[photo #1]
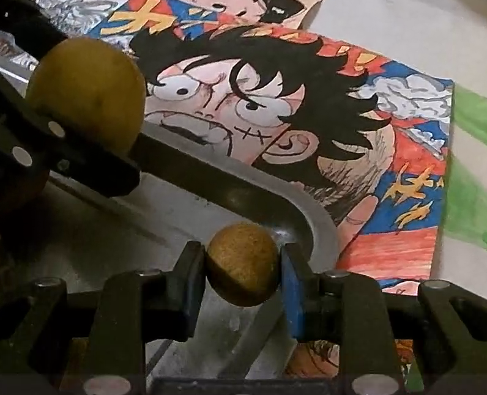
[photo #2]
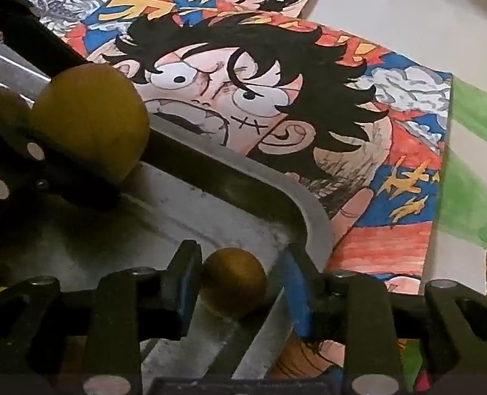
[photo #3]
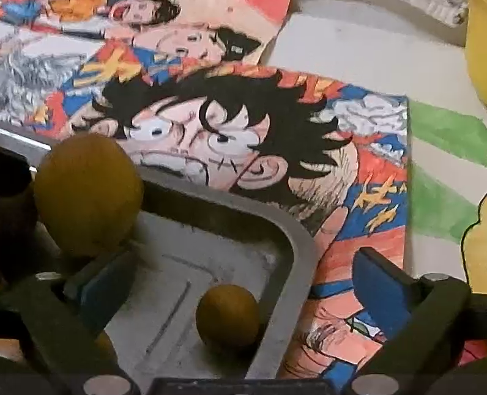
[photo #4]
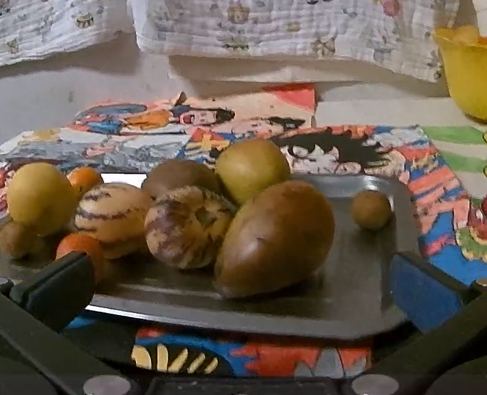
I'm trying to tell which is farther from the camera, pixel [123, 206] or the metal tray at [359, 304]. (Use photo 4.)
pixel [123, 206]
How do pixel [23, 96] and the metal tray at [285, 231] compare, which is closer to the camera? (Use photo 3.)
the metal tray at [285, 231]
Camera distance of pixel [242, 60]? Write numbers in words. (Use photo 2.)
two hundred eighty-eight millimetres
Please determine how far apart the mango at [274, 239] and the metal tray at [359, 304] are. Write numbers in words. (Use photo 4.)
fifty-five millimetres
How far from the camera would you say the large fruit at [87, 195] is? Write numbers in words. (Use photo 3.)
one hundred ninety-five millimetres
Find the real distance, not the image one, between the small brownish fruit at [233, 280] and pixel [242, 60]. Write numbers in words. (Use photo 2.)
one hundred eighty-two millimetres
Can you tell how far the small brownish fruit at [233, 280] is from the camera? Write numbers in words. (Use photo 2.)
one hundred forty-eight millimetres
